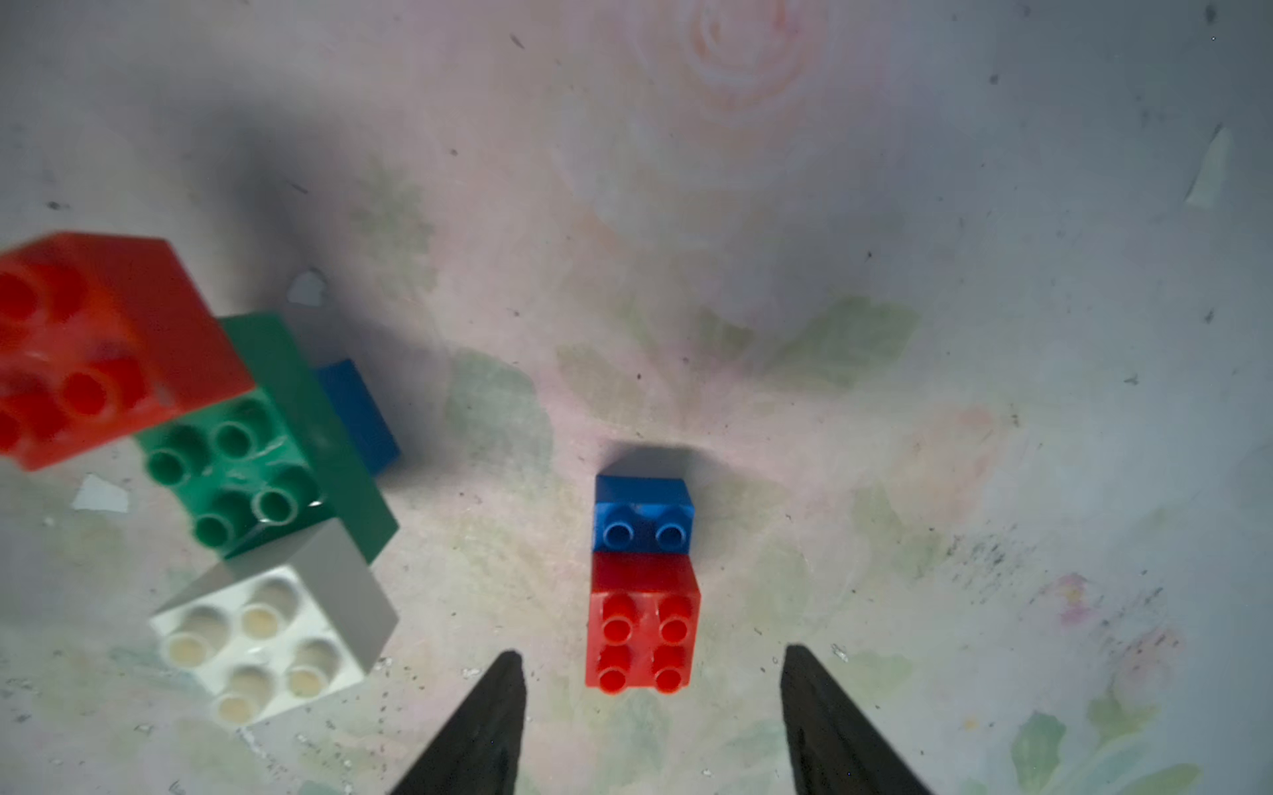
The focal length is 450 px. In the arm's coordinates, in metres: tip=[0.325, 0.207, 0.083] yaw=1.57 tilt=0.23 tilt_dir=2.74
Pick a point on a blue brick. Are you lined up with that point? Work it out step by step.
Blue brick: at (643, 517)
Going straight down, the gripper lands at: (628, 538)
Error right in the picture ≈ 0.005 m
Error up in the picture ≈ 0.006 m
Picture right, in the arm's axes = (cos(yaw), sin(yaw)) = (cos(1.57), sin(1.57)) = (0.001, 1.000)
Picture up, in the arm's axes = (-sin(yaw), cos(yaw)) = (-1.000, 0.001)
Move = error right × picture right + error up × picture up = 0.005 × (0.001, 1.000) + 0.006 × (-1.000, 0.001) = (-0.006, 0.005) m
New position = tip + move = (0.325, 0.207) + (-0.006, 0.005) = (0.319, 0.212) m
Length of the move = √((-0.006)² + 0.005²) = 0.008 m
Lined up (within 0.02 m)? 0.008 < 0.02, so yes
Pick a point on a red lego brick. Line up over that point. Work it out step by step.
Red lego brick: at (117, 352)
Going straight down, the gripper lands at: (628, 538)
Error right in the picture ≈ -0.091 m
Error up in the picture ≈ 0.062 m
Picture right, in the arm's axes = (cos(yaw), sin(yaw)) = (cos(1.57), sin(1.57)) = (0.001, 1.000)
Picture up, in the arm's axes = (-sin(yaw), cos(yaw)) = (-1.000, 0.001)
Move = error right × picture right + error up × picture up = -0.091 × (0.001, 1.000) + 0.062 × (-1.000, 0.001) = (-0.062, -0.091) m
New position = tip + move = (0.325, 0.207) + (-0.062, -0.091) = (0.263, 0.116) m
Length of the move = √((-0.062)² + (-0.091)²) = 0.110 m
Lined up before the move (within 0.02 m)? 0.110 ≥ 0.02, so no
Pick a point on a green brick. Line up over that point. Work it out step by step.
Green brick: at (258, 465)
Going straight down, the gripper lands at: (628, 538)
Error right in the picture ≈ -0.089 m
Error up in the picture ≈ 0.034 m
Picture right, in the arm's axes = (cos(yaw), sin(yaw)) = (cos(1.57), sin(1.57)) = (0.001, 1.000)
Picture up, in the arm's axes = (-sin(yaw), cos(yaw)) = (-1.000, 0.001)
Move = error right × picture right + error up × picture up = -0.089 × (0.001, 1.000) + 0.034 × (-1.000, 0.001) = (-0.034, -0.089) m
New position = tip + move = (0.325, 0.207) + (-0.034, -0.089) = (0.291, 0.118) m
Length of the move = √((-0.034)² + (-0.089)²) = 0.095 m
Lined up before the move (within 0.02 m)? 0.095 ≥ 0.02, so no
